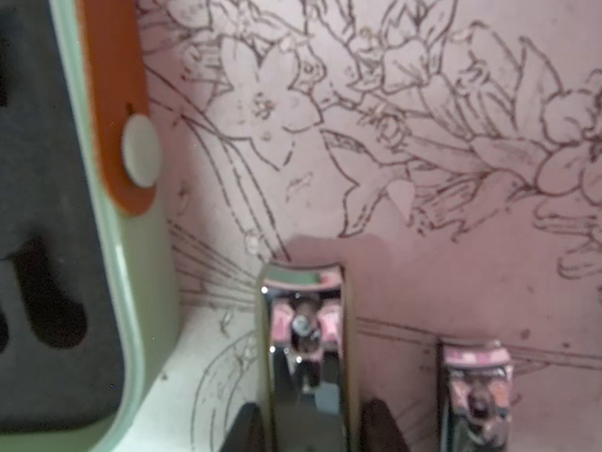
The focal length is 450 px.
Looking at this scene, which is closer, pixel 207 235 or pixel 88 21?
pixel 88 21

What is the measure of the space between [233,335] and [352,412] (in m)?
0.028

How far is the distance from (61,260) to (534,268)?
0.298 feet

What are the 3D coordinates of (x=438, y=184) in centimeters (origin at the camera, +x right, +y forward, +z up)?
(2.6, 8.5, 0.8)

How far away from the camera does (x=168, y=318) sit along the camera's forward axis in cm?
8.8

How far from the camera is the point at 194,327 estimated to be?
0.099 m

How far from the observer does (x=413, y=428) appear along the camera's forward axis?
10.1cm

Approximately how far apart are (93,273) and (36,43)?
37mm

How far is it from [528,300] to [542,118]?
0.034 meters

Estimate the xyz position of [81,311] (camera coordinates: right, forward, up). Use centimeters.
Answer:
(-4.2, 9.0, -1.5)

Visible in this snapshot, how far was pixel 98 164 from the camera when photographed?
0.222 ft

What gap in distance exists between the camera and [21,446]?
0.095 meters

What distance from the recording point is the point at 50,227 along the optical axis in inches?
3.32

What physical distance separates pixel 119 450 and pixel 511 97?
110 mm

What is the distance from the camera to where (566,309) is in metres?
0.090

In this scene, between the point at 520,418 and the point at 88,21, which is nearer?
the point at 88,21

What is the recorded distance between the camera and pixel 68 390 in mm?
92

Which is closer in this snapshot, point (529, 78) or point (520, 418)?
point (529, 78)

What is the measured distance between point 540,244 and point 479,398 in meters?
0.029

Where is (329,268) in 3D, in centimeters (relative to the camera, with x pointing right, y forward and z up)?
(0.6, 8.7, -0.7)

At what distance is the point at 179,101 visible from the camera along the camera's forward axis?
84 millimetres
